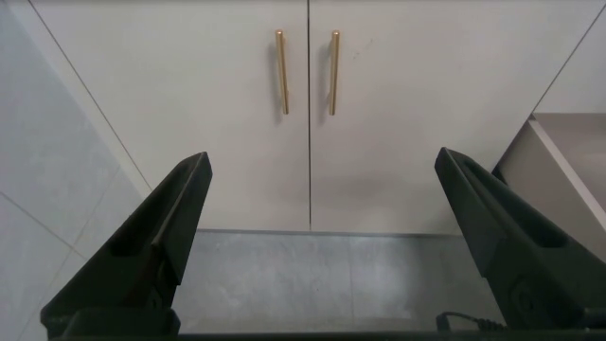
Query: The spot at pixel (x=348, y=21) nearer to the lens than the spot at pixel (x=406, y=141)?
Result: yes
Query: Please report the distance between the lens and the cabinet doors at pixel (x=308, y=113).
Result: 56.8 cm
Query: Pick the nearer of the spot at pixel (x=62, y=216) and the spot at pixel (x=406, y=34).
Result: the spot at pixel (x=406, y=34)
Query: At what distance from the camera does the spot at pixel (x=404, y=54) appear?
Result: 47.6 cm
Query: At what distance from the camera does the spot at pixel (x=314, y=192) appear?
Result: 75.0 cm
